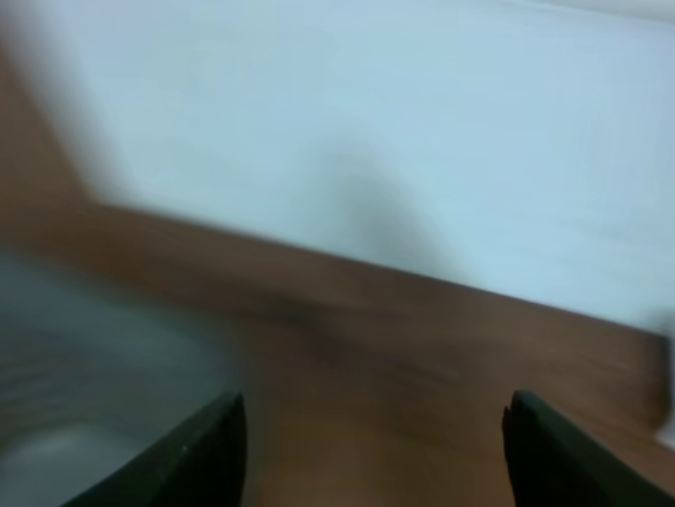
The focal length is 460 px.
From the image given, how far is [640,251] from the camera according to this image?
44.7 centimetres

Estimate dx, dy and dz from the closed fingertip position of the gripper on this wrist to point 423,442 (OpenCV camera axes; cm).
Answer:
(8.3, 16.1, 36.9)

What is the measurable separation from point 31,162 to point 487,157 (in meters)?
0.59

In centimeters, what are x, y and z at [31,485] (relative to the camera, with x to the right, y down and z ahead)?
(-26.5, 20.2, 41.5)

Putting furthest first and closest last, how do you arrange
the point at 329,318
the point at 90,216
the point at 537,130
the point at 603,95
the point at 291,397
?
1. the point at 90,216
2. the point at 329,318
3. the point at 291,397
4. the point at 537,130
5. the point at 603,95

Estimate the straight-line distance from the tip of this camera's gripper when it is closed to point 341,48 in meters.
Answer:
0.36

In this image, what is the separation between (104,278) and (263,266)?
0.647ft

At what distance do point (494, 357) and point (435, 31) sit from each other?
1.163 feet

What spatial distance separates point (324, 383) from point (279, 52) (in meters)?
0.34

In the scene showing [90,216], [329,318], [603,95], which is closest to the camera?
[603,95]

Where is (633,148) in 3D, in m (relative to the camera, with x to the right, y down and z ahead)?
(0.253, -0.090, 0.370)

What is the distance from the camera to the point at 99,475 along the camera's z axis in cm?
42.1

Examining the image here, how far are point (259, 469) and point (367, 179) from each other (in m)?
0.31

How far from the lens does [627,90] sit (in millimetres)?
339

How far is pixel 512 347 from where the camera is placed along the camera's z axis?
52.7 cm

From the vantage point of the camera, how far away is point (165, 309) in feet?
1.86

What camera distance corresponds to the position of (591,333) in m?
0.54

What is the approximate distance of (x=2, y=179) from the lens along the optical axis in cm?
61.9

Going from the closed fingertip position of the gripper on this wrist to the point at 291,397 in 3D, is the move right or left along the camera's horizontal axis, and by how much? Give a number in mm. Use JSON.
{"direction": "left", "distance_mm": 55}

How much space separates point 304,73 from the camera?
0.42 meters

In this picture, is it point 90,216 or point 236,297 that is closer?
point 236,297

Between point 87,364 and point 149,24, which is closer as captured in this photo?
point 149,24

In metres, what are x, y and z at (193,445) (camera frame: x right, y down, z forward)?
(-0.022, 0.029, 0.070)

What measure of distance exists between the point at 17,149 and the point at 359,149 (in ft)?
1.46

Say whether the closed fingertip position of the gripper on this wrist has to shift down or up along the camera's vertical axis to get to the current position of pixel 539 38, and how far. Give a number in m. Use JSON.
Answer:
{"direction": "up", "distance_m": 0.196}

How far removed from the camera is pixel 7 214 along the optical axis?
653 millimetres
